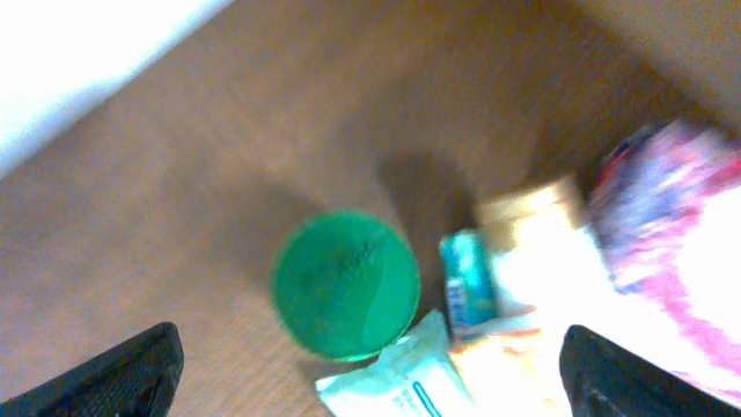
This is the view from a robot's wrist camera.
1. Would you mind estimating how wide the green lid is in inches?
2.6 inches
